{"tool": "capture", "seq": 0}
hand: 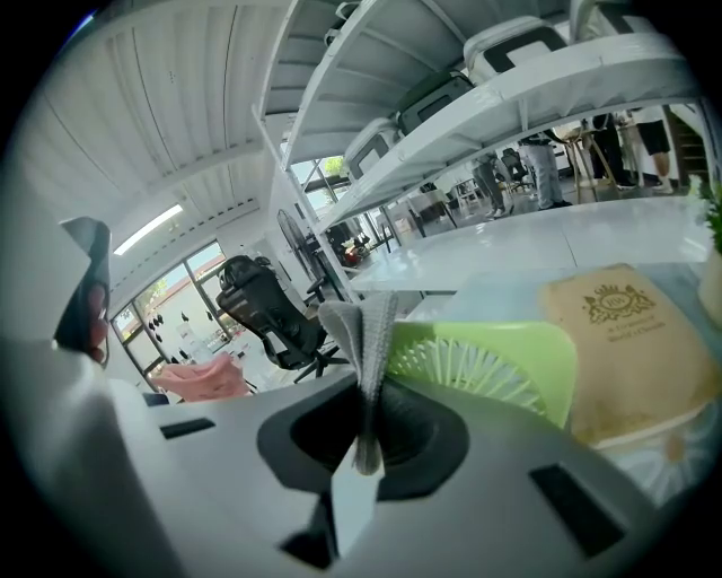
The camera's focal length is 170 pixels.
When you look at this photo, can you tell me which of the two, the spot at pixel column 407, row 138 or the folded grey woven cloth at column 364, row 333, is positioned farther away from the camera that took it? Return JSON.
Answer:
{"result": "spot at pixel column 407, row 138"}
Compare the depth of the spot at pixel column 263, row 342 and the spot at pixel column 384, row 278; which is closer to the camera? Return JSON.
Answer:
{"result": "spot at pixel column 384, row 278"}
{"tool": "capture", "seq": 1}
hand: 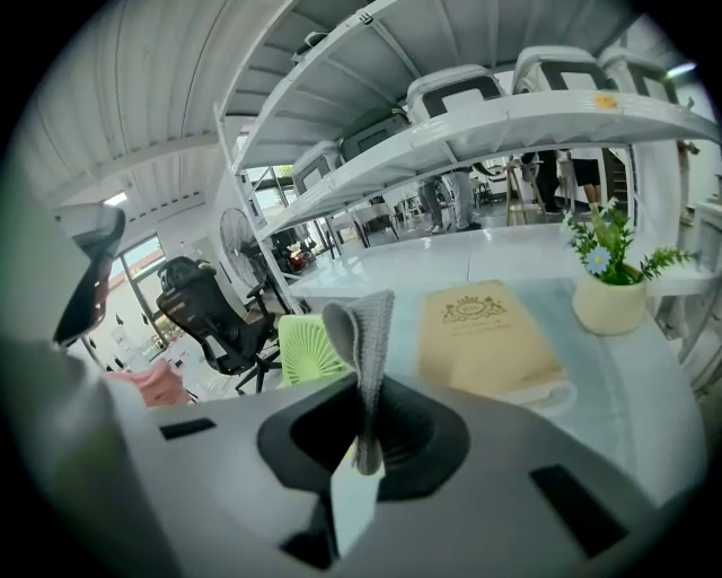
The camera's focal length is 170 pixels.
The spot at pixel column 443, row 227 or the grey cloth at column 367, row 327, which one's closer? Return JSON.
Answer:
{"result": "grey cloth at column 367, row 327"}
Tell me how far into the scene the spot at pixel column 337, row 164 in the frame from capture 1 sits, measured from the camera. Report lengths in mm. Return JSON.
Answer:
{"result_mm": 624}
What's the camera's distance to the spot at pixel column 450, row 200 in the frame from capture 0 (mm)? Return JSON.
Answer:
{"result_mm": 3798}
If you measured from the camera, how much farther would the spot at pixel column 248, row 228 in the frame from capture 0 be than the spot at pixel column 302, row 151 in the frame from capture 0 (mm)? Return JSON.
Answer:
{"result_mm": 2432}
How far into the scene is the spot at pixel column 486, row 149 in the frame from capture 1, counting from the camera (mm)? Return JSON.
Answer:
{"result_mm": 550}
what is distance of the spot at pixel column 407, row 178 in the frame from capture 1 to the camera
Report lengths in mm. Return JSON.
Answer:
{"result_mm": 848}
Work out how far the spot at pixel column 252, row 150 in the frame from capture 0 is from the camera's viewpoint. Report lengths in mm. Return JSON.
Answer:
{"result_mm": 1741}
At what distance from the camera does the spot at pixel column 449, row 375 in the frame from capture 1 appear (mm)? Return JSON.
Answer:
{"result_mm": 161}
